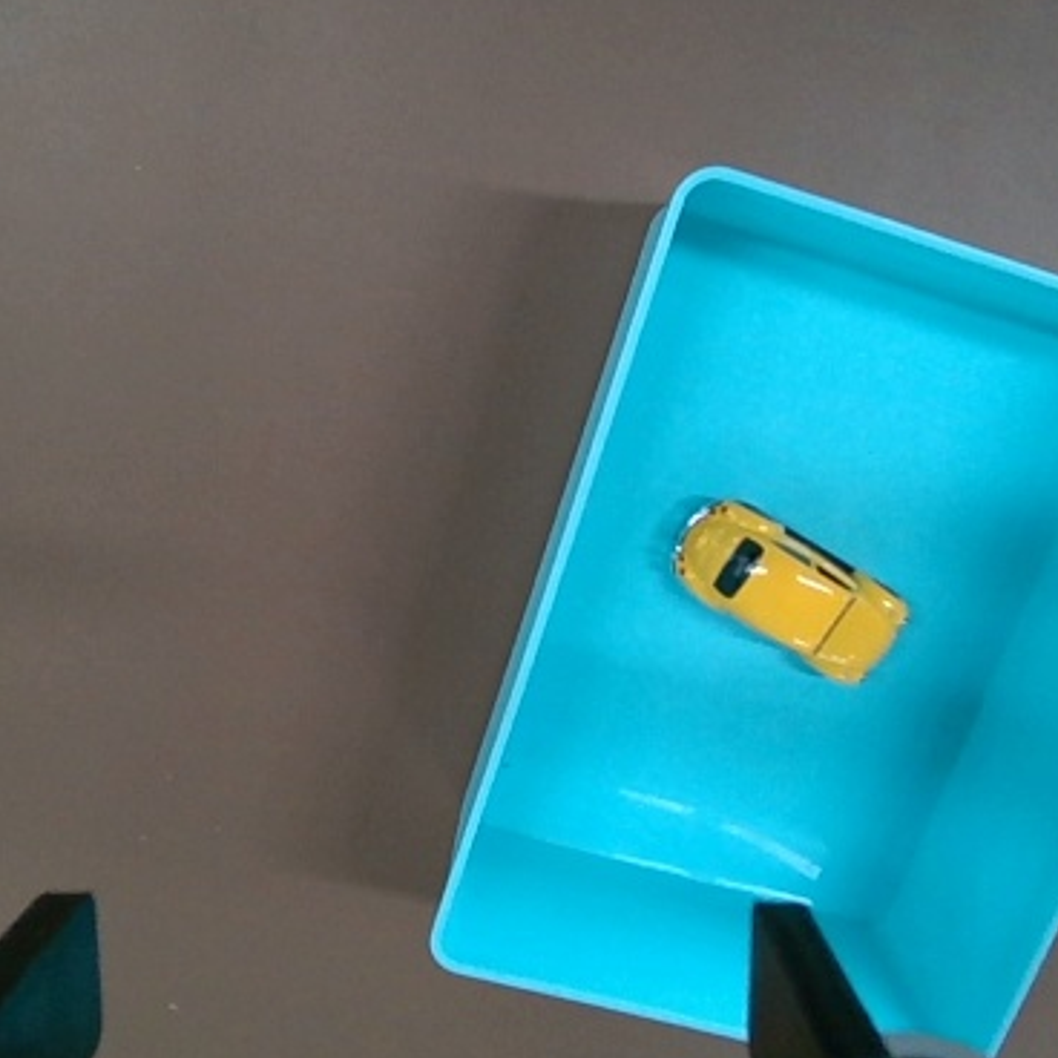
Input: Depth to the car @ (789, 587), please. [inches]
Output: About 18.5 in from the camera.
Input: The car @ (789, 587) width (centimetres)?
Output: Maybe 4.3 cm.
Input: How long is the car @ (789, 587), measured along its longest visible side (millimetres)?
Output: About 103 mm, I think.
